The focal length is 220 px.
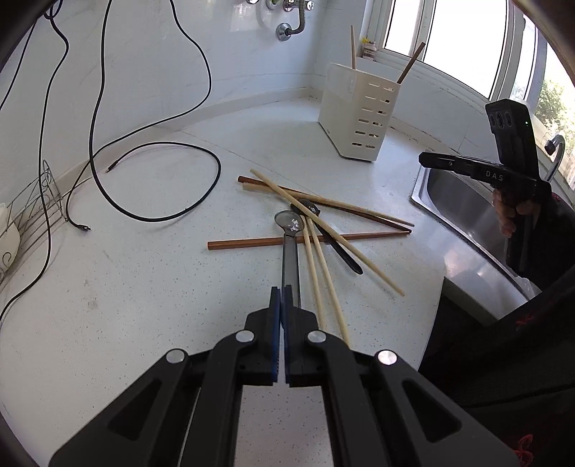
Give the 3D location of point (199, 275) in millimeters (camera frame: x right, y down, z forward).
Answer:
(-81, 33, 198)

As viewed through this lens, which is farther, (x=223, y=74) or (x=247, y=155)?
(x=223, y=74)

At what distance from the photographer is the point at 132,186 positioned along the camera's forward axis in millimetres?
273

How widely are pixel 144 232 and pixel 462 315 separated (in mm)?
398

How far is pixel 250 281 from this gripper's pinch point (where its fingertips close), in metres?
0.077

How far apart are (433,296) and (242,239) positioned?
0.229 m

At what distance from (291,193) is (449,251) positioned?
248 mm

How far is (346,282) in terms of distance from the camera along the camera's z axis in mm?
212

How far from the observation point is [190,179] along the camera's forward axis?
0.959 feet

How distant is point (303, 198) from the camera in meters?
0.279

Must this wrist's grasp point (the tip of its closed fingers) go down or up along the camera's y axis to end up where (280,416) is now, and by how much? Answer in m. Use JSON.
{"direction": "down", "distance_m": 0.096}

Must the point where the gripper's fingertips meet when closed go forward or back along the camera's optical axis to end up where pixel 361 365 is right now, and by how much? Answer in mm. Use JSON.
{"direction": "back", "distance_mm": 61}

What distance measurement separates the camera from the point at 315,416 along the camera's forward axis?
12.9 cm

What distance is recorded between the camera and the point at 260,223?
249 millimetres

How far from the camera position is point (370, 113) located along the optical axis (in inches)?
12.07

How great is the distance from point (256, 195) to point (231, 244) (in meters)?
0.089

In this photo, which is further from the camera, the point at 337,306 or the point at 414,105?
the point at 414,105

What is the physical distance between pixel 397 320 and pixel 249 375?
0.177m

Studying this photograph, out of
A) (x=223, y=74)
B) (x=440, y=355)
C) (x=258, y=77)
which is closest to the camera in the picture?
(x=440, y=355)

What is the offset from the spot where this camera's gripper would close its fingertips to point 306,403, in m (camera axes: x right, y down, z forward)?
(0.017, 0.090, 0.005)

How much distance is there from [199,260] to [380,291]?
0.186 meters

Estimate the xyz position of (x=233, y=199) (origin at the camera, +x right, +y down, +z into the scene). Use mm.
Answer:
(-65, -52, 272)

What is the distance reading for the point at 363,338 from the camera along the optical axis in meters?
0.175

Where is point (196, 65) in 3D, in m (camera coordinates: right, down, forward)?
(-0.191, -0.381, 0.338)

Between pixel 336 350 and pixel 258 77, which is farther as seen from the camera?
pixel 258 77

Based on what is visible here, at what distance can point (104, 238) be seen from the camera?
0.208 m

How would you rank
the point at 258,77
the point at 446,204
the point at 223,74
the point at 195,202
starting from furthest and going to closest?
1. the point at 446,204
2. the point at 258,77
3. the point at 223,74
4. the point at 195,202
